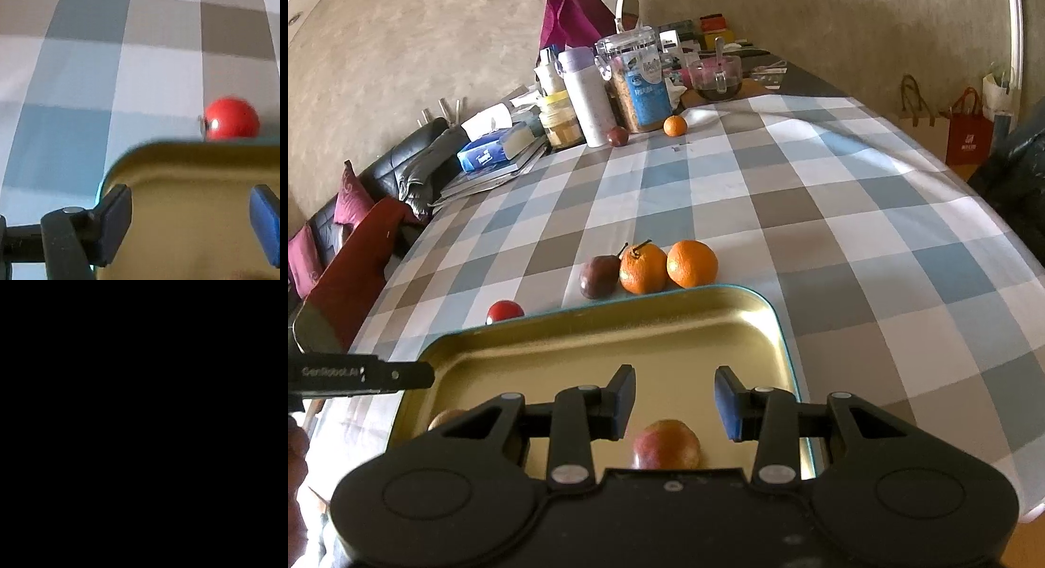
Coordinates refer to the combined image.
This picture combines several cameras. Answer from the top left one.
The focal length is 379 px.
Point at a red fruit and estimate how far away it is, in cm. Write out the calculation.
Position in the image: (232, 118)
Endpoints: (202, 120), (258, 115)
Size in pixels = √((258 - 202)² + (120 - 115)²) = 56 px
Physical size ≈ 3.5 cm
Depth = focal length · physical size / size in pixels = 379 · 3.5 / 56 = 23.7 cm
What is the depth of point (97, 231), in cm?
10.2
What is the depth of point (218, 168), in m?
0.228
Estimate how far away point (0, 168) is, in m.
0.213
